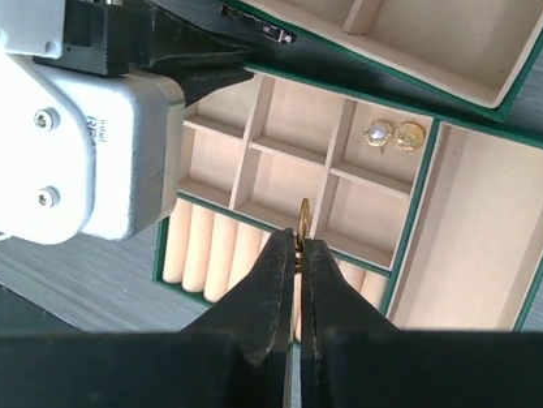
Question: which of pixel (172, 38) and pixel (81, 149) does the camera see from farther away
Answer: Pixel (172, 38)

Question: which of pixel (492, 128) and pixel (138, 163) does the camera see from farther away
Answer: Pixel (492, 128)

Question: which of pixel (223, 138) and pixel (354, 18) does the camera see from farther away
Answer: Pixel (223, 138)

Question: From this vantage point, how far off is pixel (44, 76)? Measure in cm. Round it. Write numbers in words.
Answer: Twelve centimetres

Question: How far is it from pixel (172, 38) over to pixel (492, 128)? Measure in cm. Round it. Write numbers in words.
Answer: Fifteen centimetres

